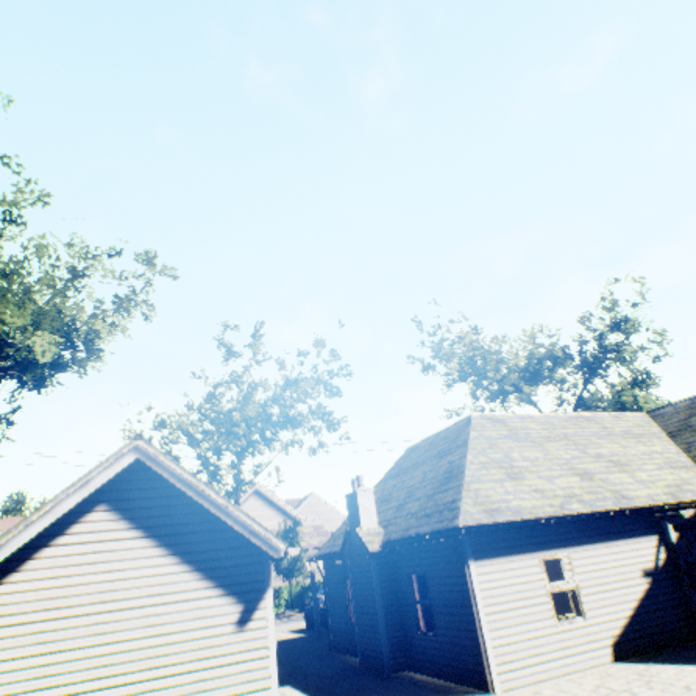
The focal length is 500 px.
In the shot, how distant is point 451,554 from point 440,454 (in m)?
6.28

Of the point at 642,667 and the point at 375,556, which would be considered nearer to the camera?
the point at 642,667

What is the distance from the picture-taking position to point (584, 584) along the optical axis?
1286cm

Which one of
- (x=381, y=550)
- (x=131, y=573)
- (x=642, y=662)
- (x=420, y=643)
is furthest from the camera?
(x=381, y=550)

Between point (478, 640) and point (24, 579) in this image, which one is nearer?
point (24, 579)

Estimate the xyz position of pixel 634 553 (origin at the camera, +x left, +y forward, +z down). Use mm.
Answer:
(-7886, 13887, 5704)

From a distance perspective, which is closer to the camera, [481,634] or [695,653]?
[481,634]

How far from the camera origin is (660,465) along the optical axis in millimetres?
17622

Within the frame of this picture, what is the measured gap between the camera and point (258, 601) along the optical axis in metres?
9.85

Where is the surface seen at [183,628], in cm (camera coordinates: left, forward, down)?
(306, 919, 522)

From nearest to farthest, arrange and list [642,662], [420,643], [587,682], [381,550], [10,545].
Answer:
[10,545], [587,682], [642,662], [420,643], [381,550]

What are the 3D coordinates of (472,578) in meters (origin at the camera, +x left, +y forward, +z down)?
(-2.90, 11.75, 5.44)

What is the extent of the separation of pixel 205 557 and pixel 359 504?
7302 mm

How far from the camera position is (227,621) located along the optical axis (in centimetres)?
950

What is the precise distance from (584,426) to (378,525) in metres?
10.1

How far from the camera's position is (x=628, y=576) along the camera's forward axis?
13.5 metres

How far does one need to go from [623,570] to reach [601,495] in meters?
2.02

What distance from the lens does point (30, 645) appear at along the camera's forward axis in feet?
27.1

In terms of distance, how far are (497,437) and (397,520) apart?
191 inches

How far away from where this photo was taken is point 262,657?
9.48 meters

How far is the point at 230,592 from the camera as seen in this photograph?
9729mm

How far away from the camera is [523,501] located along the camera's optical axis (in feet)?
44.5

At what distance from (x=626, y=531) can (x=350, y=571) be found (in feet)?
27.8
